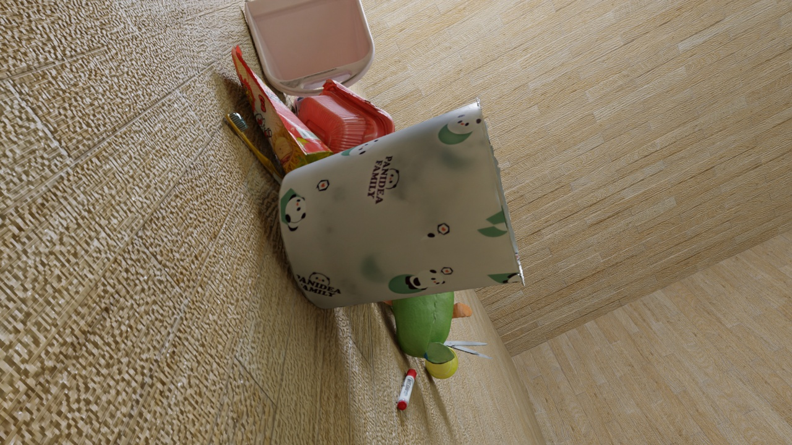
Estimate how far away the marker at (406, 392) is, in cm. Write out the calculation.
Edge pixels: (413, 368), (400, 410)
Actual span parallel to the image plane ≈ 6.7 cm
Apparent span = √((413 - 400)² + (410 - 368)²) = 44 px
Focal length ≈ 570 px
Distance = focal length × actual span / apparent span = 570 × 6.7 / 44 = 86.8 cm
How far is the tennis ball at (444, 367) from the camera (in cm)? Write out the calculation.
Edge pixels: (428, 372), (458, 358)
Actual span parallel to the image plane ≈ 6.5 cm
Apparent span = √((458 - 428)² + (372 - 358)²) = 33 px
Distance = focal length × actual span / apparent span = 570 × 6.5 / 33 = 112.3 cm
